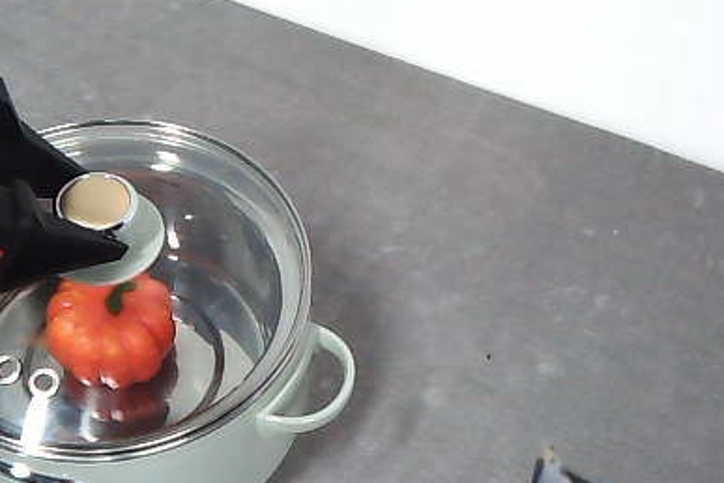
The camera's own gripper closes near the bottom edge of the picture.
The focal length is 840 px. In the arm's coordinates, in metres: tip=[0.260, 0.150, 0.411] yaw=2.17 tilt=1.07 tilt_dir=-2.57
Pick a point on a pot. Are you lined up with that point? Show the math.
Pot: at (57, 459)
Going straight down, the gripper lands: below the image
Offset right in the image ≈ -0.077 m
Offset up in the image ≈ 0.151 m
Image right, in the arm's axes = (cos(yaw), sin(yaw)) = (cos(2.17), sin(2.17)) = (-0.564, 0.826)
Image up, in the arm's axes = (-sin(yaw), cos(yaw)) = (-0.826, -0.564)
Move = offset right · image right + offset up · image up = -0.077 · (-0.564, 0.826) + 0.151 · (-0.826, -0.564) = (-0.081, -0.149) m
Target = tip + move = (0.260, 0.150) + (-0.081, -0.149) = (0.179, 0.001) m
Length of the move = √((-0.081)² + (-0.149)²) = 0.170 m
Lined up (within 0.02 m)? 0.170 ≥ 0.02, so no
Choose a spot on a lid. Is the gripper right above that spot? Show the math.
Lid: at (231, 263)
Going straight down, the gripper lands: below the image
Offset right in the image ≈ 0.011 m
Offset up in the image ≈ 0.326 m
Image right, in the arm's axes = (cos(yaw), sin(yaw)) = (cos(2.17), sin(2.17)) = (-0.564, 0.826)
Image up, in the arm's axes = (-sin(yaw), cos(yaw)) = (-0.826, -0.564)
Move = offset right · image right + offset up · image up = 0.011 · (-0.564, 0.826) + 0.326 · (-0.826, -0.564) = (-0.275, -0.175) m
Target = tip + move = (0.260, 0.150) + (-0.275, -0.175) = (-0.015, -0.025) m
Length of the move = √((-0.275)² + (-0.175)²) = 0.326 m
Lined up (within 0.02 m)? 0.326 ≥ 0.02, so no
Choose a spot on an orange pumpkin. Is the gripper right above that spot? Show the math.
Orange pumpkin: at (109, 334)
Going straight down, the gripper lands: below the image
Offset right in the image ≈ -0.063 m
Offset up in the image ≈ 0.252 m
Image right, in the arm's axes = (cos(yaw), sin(yaw)) = (cos(2.17), sin(2.17)) = (-0.564, 0.826)
Image up, in the arm's axes = (-sin(yaw), cos(yaw)) = (-0.826, -0.564)
Move = offset right · image right + offset up · image up = -0.063 · (-0.564, 0.826) + 0.252 · (-0.826, -0.564) = (-0.173, -0.194) m
Target = tip + move = (0.260, 0.150) + (-0.173, -0.194) = (0.087, -0.044) m
Length of the move = √((-0.173)² + (-0.194)²) = 0.260 m
Lined up (within 0.02 m)? 0.260 ≥ 0.02, so no
